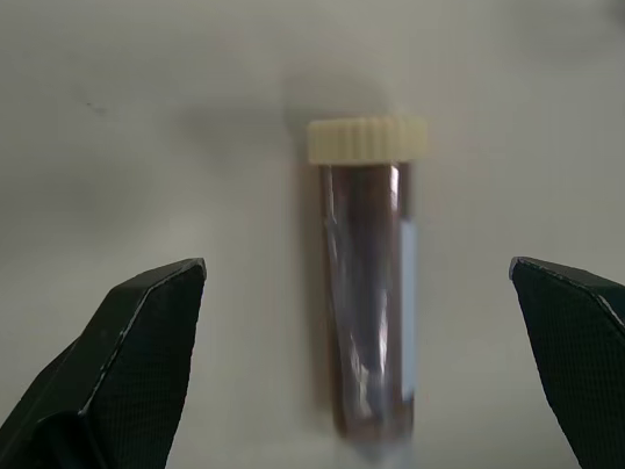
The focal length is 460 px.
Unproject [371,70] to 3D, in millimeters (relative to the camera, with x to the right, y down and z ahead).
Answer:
(19, -53, 147)

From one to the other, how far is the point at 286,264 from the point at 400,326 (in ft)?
0.141

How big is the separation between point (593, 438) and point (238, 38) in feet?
0.442

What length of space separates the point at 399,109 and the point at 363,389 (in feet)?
0.304

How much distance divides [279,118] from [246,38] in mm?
26

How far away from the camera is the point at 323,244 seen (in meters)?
0.151

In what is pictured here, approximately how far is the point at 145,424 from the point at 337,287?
85 millimetres

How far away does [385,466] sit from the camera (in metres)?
0.171

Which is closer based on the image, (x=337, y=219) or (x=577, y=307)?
(x=577, y=307)

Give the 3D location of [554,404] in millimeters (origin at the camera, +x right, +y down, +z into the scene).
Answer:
(45, 31, 83)

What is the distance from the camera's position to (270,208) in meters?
0.151

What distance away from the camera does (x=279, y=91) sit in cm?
14.5

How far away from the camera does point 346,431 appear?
0.157 metres

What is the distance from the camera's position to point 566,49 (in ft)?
0.495

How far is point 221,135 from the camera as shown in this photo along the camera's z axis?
0.146m

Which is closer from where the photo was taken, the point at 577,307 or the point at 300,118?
the point at 577,307

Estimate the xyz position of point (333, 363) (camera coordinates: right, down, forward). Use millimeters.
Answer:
(7, 43, 153)

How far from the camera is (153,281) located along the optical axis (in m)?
0.080

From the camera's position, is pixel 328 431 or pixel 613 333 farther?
pixel 328 431

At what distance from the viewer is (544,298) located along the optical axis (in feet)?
0.283

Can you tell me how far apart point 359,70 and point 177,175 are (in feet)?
0.221
